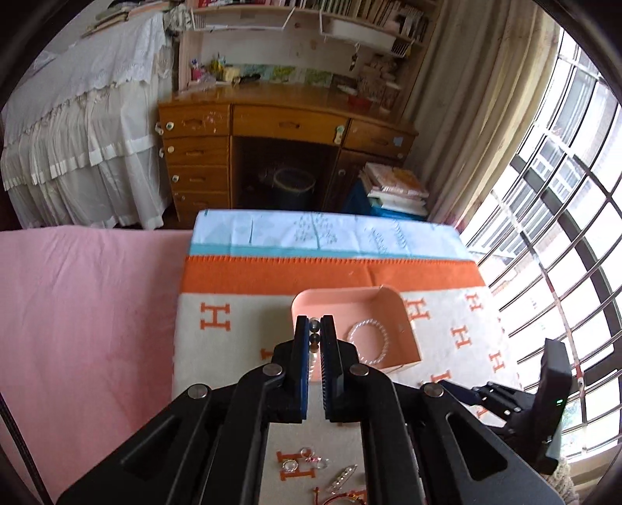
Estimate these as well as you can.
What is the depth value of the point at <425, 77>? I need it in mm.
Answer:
807
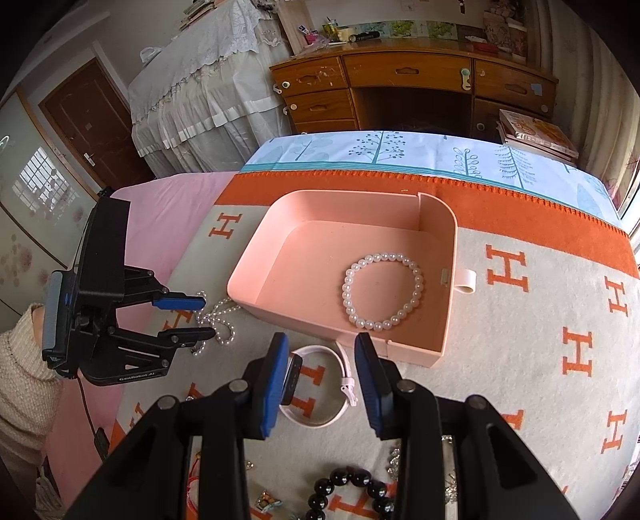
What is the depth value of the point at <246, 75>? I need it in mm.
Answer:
823
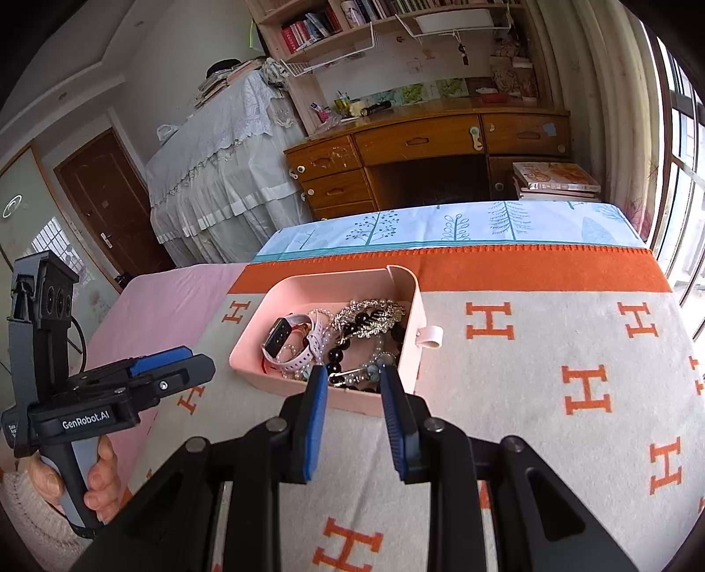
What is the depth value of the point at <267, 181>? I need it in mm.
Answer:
1149
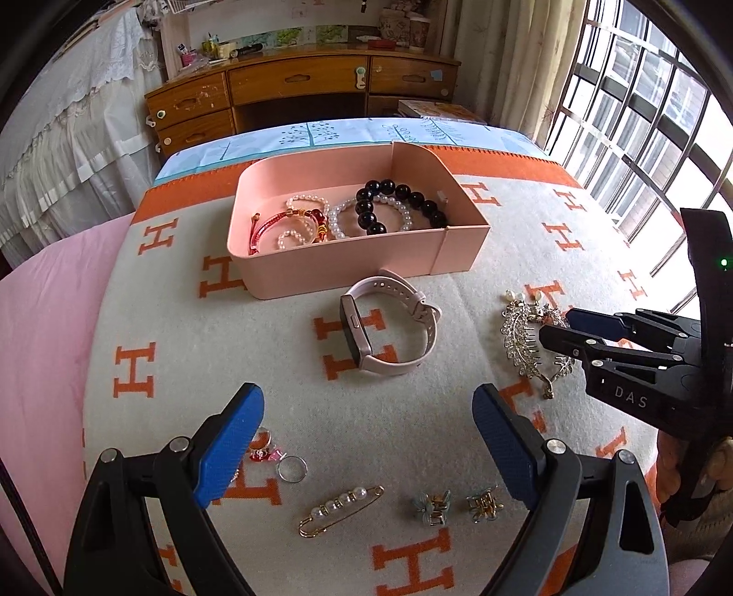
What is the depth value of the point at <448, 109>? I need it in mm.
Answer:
715
